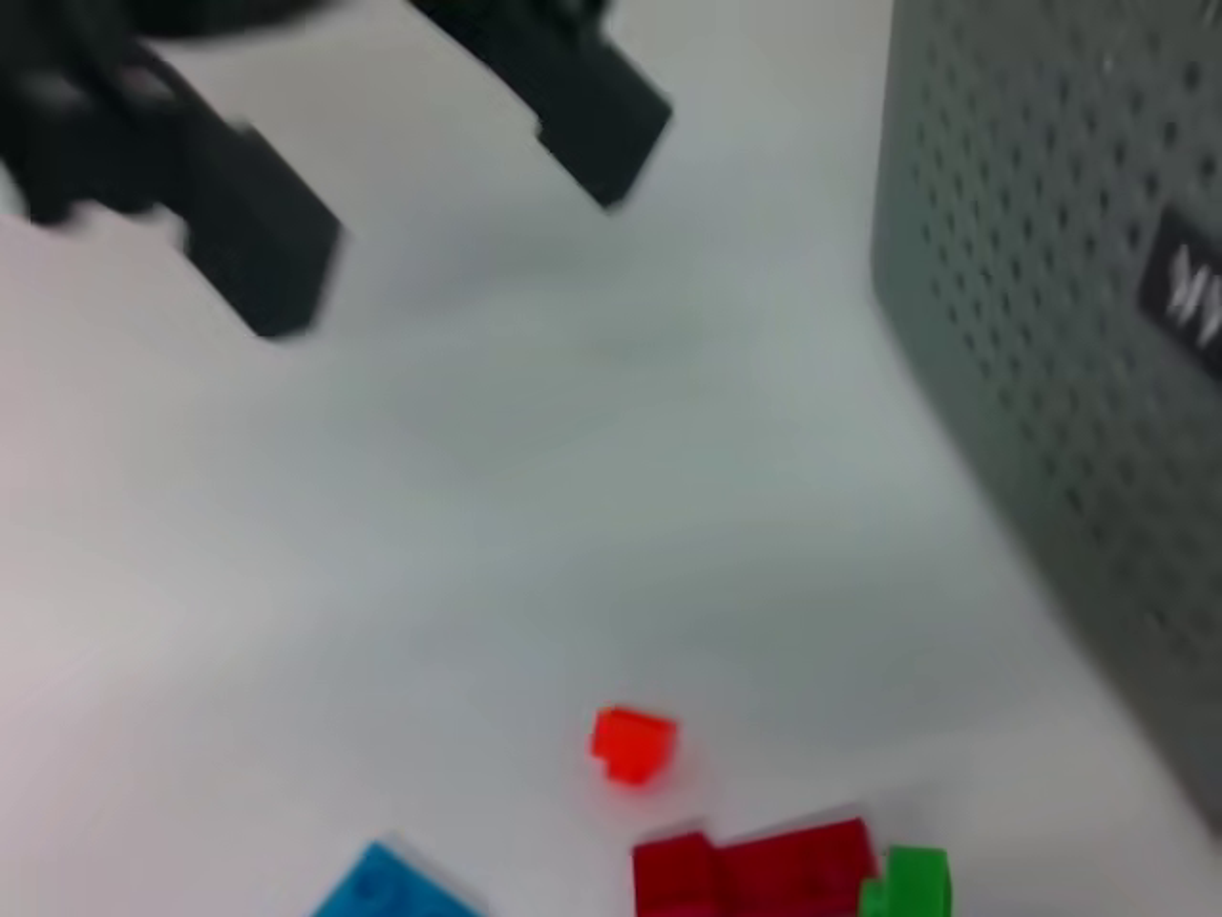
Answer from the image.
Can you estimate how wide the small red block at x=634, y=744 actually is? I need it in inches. 0.7
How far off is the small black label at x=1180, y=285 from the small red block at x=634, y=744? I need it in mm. 140
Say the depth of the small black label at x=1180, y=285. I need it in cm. 20.0
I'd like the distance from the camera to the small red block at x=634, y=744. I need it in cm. 25.0
